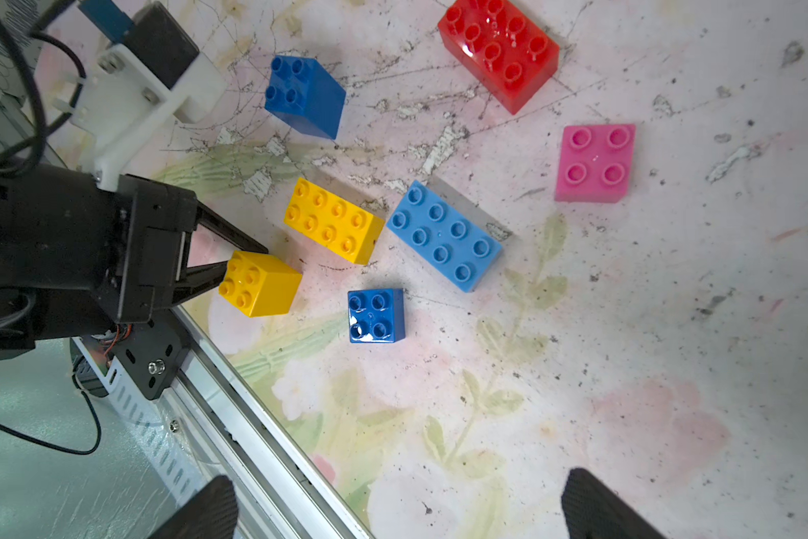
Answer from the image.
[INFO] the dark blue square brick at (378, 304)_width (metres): 0.034
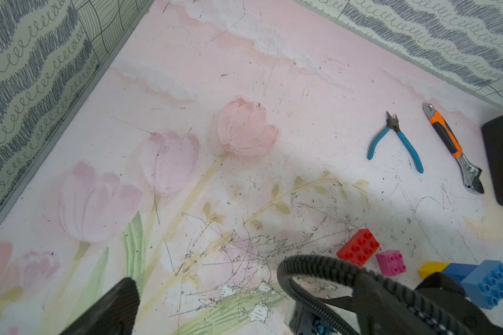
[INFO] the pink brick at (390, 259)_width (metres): 0.038
